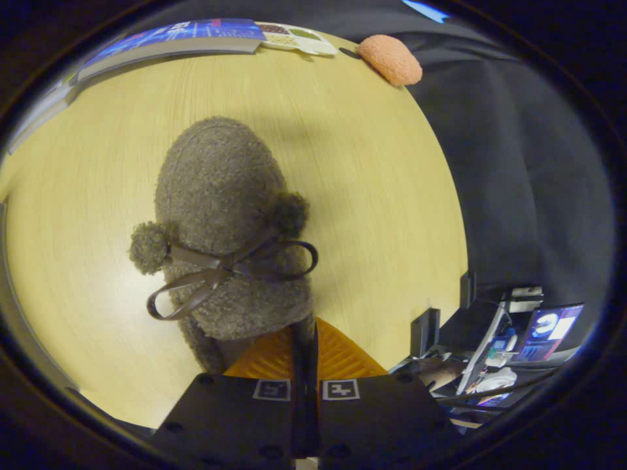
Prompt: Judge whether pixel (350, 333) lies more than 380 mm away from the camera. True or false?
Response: false

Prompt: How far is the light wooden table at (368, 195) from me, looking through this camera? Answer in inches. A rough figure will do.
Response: around 9 in

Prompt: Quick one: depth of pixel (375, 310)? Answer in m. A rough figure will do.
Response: around 0.22 m

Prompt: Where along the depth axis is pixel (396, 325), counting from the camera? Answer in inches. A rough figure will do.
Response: around 9 in

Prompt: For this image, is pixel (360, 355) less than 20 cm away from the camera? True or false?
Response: true

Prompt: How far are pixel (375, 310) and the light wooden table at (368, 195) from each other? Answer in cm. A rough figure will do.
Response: around 15 cm

